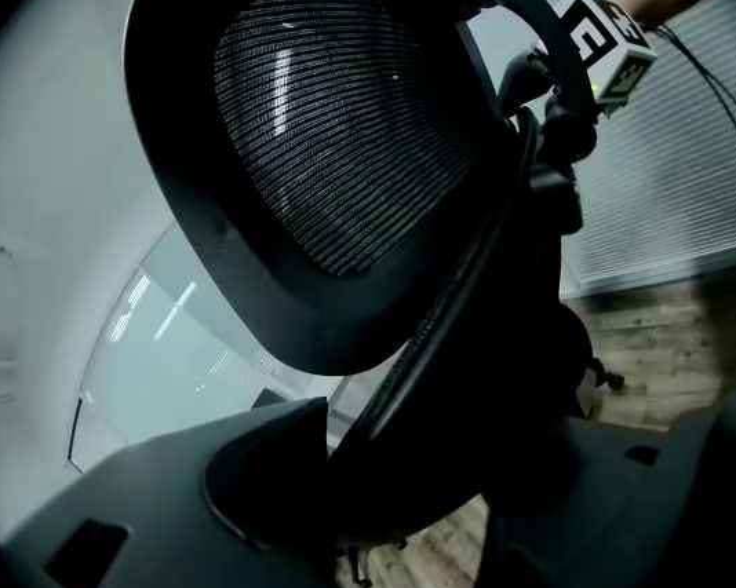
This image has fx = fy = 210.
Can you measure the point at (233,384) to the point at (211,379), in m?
0.169 m
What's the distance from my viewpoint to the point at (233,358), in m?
1.354 m
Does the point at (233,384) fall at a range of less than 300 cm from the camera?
yes
